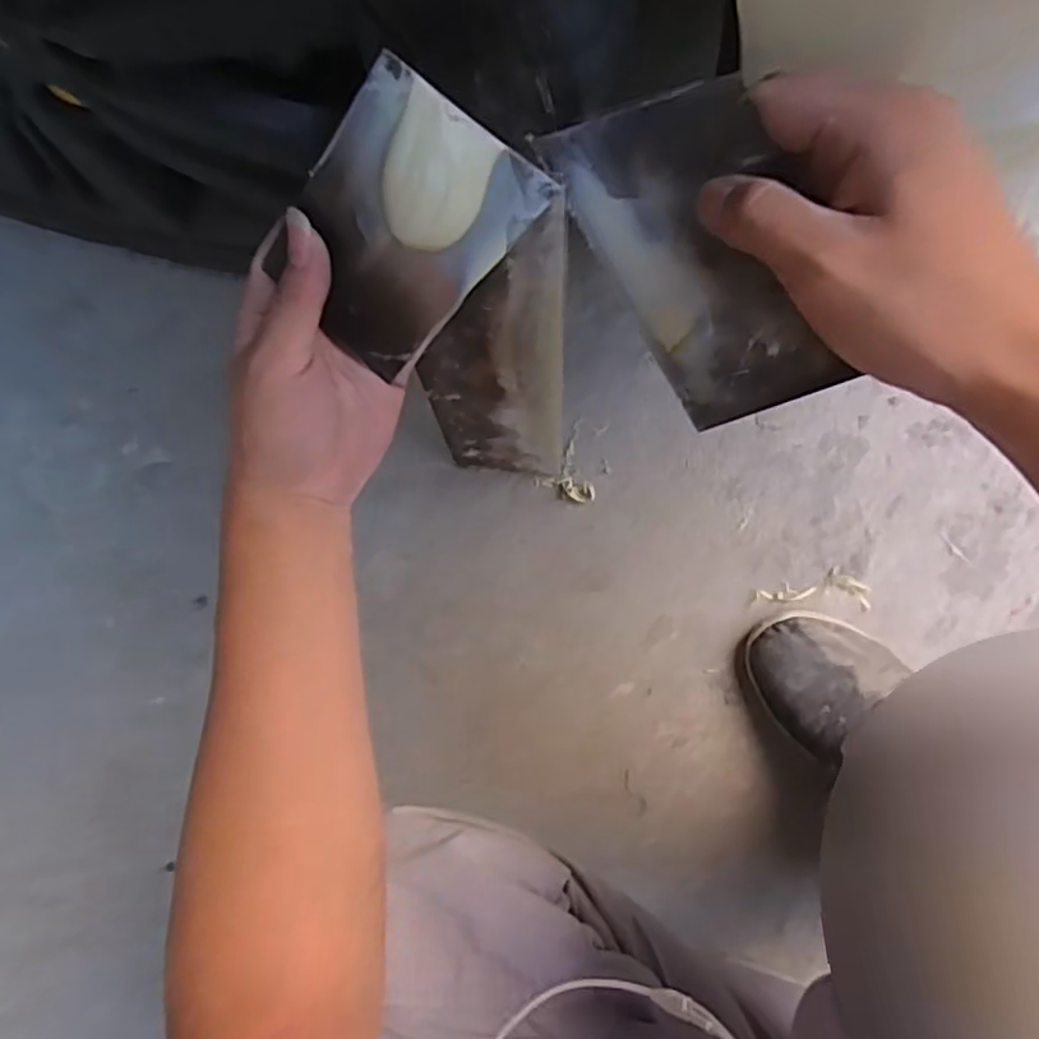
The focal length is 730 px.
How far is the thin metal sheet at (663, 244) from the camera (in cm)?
28.1
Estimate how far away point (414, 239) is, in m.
0.288
